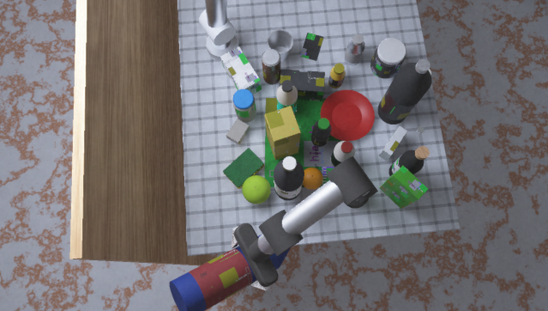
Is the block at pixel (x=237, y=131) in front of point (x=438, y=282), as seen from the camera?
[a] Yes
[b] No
a
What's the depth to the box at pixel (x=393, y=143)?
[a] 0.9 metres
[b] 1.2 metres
b
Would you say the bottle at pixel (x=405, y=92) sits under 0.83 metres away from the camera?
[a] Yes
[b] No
b
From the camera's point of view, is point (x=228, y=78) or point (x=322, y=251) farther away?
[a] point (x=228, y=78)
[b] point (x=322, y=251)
b
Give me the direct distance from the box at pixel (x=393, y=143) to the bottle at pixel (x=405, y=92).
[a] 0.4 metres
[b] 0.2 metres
b
